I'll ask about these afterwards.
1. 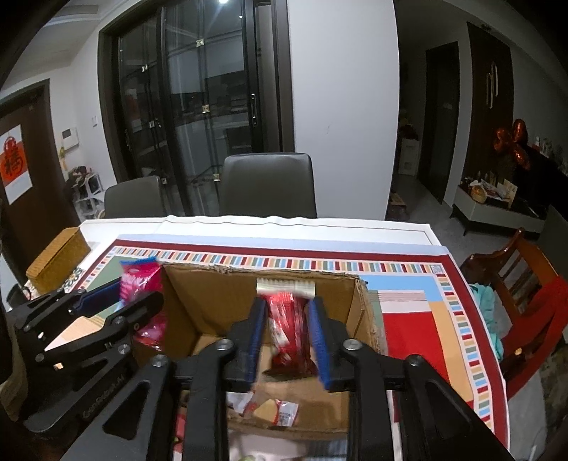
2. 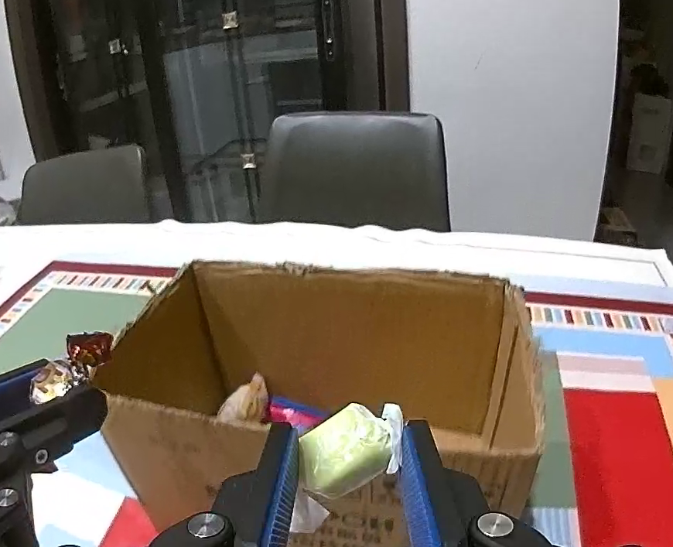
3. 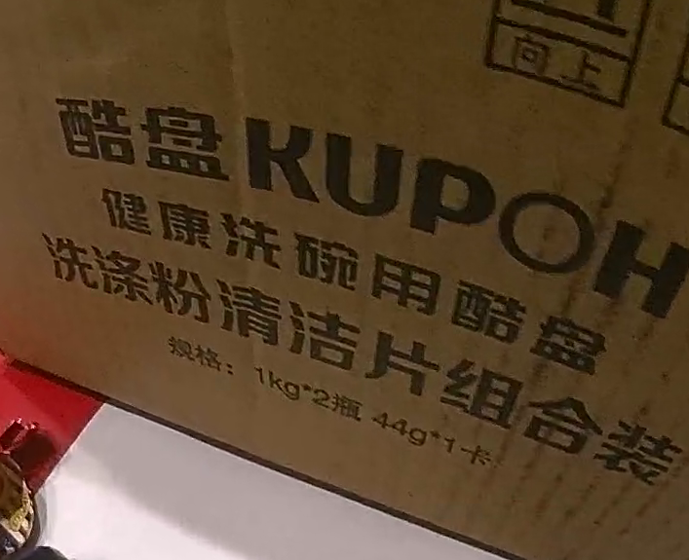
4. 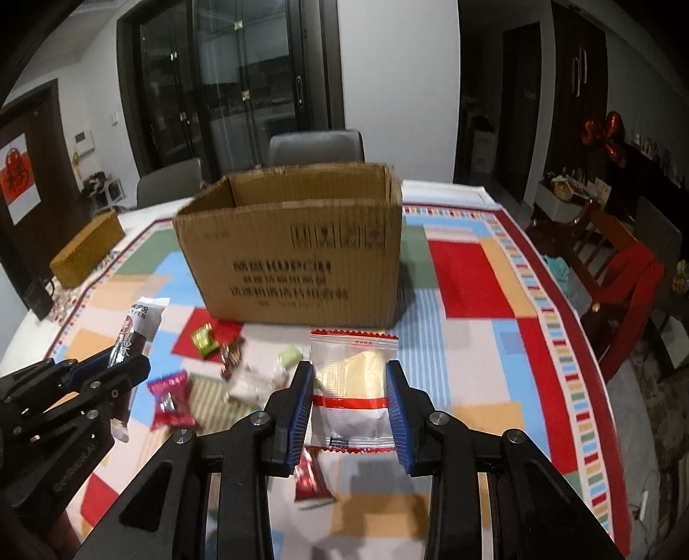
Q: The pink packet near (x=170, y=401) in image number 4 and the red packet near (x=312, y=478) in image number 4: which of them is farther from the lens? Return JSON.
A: {"estimate": "pink packet"}
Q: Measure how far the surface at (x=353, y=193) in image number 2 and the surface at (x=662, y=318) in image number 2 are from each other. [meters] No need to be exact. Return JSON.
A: {"estimate_m": 0.62}
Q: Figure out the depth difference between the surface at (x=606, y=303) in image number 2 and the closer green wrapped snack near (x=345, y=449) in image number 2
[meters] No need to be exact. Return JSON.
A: {"estimate_m": 0.39}
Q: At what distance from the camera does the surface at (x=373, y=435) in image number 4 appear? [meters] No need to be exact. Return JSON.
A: {"estimate_m": 0.11}
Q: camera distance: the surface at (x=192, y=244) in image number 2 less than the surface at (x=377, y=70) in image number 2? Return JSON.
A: {"estimate": true}
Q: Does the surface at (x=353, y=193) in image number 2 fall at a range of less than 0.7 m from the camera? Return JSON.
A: {"estimate": false}
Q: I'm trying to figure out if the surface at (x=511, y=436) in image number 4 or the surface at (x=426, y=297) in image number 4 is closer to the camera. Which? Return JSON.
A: {"estimate": "surface at (x=511, y=436) in image number 4"}
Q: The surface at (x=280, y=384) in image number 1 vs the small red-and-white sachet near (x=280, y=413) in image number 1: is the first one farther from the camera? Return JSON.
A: {"estimate": true}
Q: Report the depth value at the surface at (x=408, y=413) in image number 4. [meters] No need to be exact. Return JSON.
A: {"estimate_m": 0.08}
